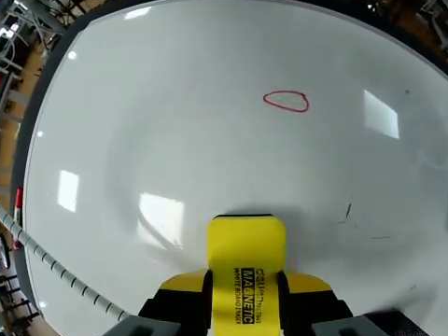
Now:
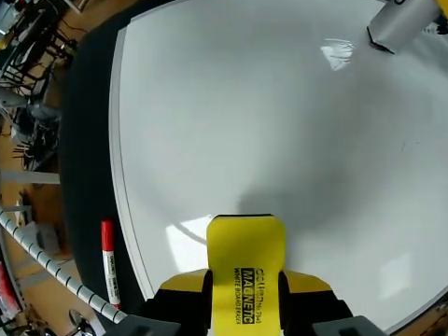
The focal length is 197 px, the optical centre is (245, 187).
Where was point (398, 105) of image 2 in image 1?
hidden
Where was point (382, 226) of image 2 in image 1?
hidden
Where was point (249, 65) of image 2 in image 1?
[93, 112]
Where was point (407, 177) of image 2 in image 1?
hidden
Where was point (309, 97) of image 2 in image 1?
[110, 163]
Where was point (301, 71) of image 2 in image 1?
[121, 129]
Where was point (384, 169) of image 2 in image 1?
[155, 278]
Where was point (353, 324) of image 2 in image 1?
on the gripper
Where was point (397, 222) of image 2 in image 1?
hidden
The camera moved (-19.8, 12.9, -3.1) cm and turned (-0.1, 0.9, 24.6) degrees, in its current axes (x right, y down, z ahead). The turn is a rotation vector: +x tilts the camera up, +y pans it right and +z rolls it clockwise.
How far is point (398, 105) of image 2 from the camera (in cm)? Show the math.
Match in image 1: hidden, so can't triangulate
Depth by eye ≈ 18.1 cm
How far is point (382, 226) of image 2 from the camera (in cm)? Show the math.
Match in image 1: hidden, so can't triangulate
Depth by eye ≈ 18.0 cm
